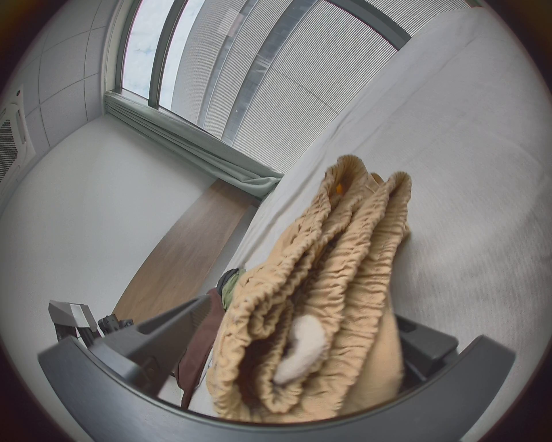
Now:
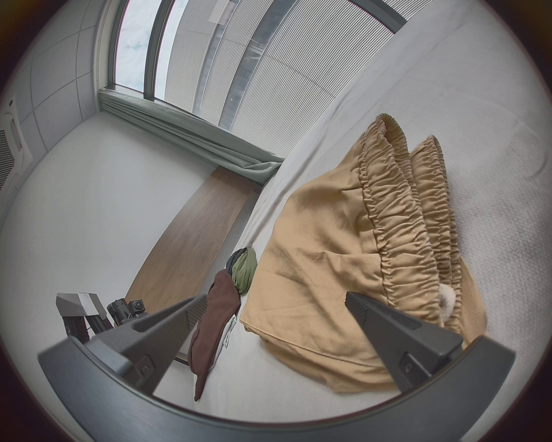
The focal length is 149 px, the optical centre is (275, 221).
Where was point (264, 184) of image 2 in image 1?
[262, 199]
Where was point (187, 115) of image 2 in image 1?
[189, 126]
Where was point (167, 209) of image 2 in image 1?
[163, 218]
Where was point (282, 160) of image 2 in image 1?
[281, 176]
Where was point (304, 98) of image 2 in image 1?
[306, 115]
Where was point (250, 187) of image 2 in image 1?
[248, 201]
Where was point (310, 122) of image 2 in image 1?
[311, 139]
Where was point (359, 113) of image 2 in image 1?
[359, 137]
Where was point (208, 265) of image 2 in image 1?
[201, 279]
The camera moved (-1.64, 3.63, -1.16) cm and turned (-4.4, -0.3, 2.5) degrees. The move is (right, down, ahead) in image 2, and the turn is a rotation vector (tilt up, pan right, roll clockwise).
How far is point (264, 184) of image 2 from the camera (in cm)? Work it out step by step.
Same point in image 1: (262, 199)
Lens distortion: small
With the camera's turn undone = (262, 199) rotated by (4.4, 0.3, -2.5) degrees = (261, 188)
Parallax in y = 188 − 184 = 4 px, too small to triangulate
Estimated depth ≈ 130.0 cm
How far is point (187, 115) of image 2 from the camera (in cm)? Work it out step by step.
Same point in image 1: (189, 126)
Lens distortion: too large to triangulate
Estimated depth ≈ 96.3 cm
